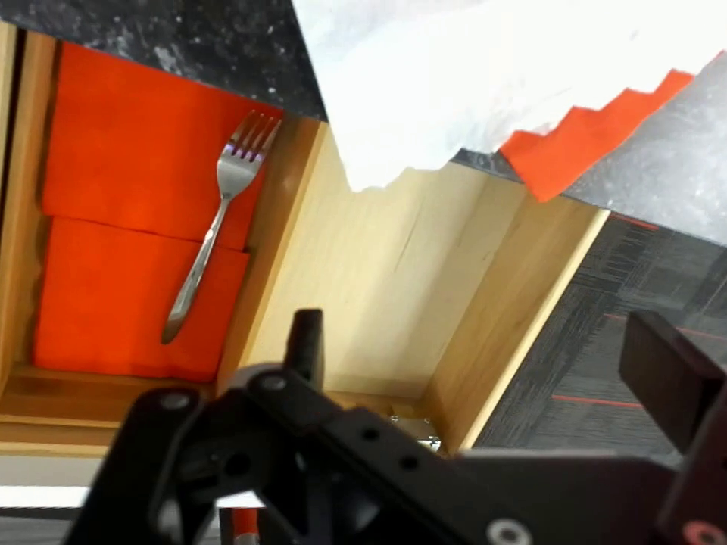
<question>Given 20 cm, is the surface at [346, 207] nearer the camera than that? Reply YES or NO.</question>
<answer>NO</answer>
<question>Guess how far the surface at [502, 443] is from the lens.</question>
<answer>Around 185.6 cm.</answer>
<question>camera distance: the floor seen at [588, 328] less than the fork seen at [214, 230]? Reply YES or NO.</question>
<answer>NO</answer>
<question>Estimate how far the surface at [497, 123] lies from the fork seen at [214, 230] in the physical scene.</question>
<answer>Best guess: 21.9 cm.</answer>
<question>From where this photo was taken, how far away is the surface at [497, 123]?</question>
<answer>Depth: 24.8 cm.</answer>
